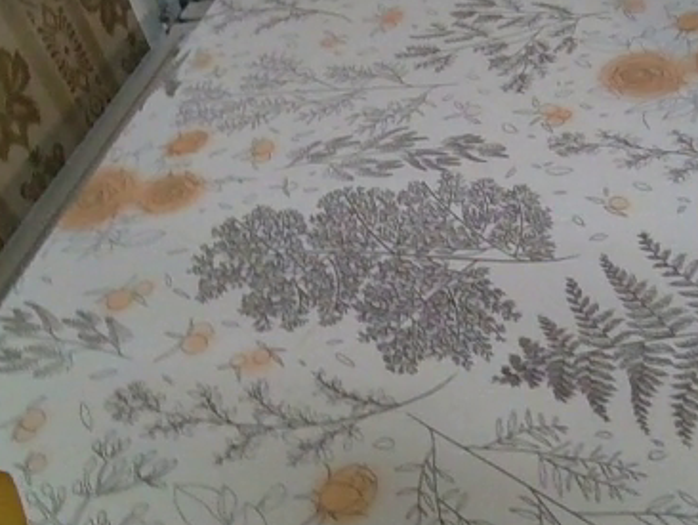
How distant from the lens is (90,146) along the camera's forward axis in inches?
17.31

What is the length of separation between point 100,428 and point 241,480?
63 millimetres

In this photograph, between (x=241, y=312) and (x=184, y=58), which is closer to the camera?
(x=241, y=312)

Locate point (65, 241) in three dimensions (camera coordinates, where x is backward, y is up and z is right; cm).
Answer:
(-36.1, 1.0, -13.6)

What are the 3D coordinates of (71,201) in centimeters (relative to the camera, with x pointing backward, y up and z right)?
(-38.6, 3.2, -14.3)

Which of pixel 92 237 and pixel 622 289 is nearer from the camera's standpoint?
pixel 622 289

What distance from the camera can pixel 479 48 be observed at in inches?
15.90

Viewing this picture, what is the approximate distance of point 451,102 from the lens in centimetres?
37.6

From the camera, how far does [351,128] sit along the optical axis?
0.377 m

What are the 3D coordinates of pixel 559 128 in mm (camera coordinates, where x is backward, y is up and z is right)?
(-345, 63, 100)

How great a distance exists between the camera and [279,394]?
0.277 meters

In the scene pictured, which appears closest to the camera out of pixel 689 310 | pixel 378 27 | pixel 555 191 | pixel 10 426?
pixel 689 310

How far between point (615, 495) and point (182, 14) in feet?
1.496

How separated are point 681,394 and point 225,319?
17.3 centimetres

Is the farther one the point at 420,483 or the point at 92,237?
the point at 92,237

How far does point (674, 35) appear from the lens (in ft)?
1.237

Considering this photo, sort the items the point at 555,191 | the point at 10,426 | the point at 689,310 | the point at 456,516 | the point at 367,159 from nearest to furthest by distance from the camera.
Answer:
1. the point at 456,516
2. the point at 689,310
3. the point at 10,426
4. the point at 555,191
5. the point at 367,159

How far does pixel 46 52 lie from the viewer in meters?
0.476

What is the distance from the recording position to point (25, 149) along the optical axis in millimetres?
462

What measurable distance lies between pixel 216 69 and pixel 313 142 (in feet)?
0.350

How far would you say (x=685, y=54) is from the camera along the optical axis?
365mm

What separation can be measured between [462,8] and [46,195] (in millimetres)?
267

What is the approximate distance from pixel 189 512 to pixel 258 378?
54mm
